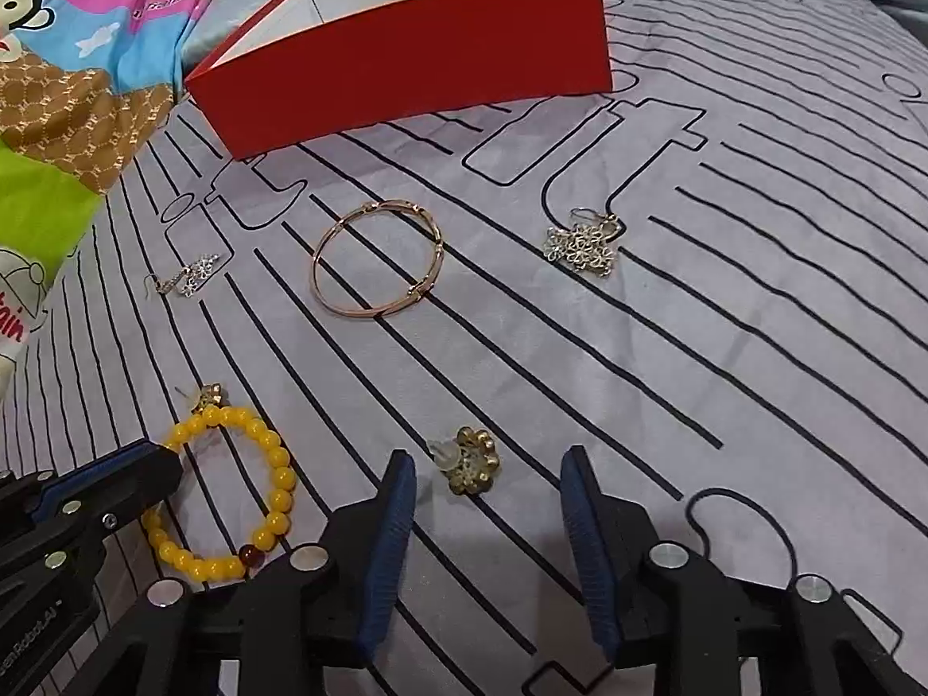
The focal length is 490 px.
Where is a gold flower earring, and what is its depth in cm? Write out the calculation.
Pixel: (469, 461)
Edge pixels: (456, 433), (483, 493)
Size in the image = sqrt((483 - 456)^2 + (493 - 433)^2) = 66 px
Physical size: about 1.9 cm
Distance from the camera = focal length * physical size / size in the image = 490 * 1.9 / 66 = 14.1 cm
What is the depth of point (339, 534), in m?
0.09
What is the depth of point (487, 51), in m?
0.20
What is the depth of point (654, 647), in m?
0.06
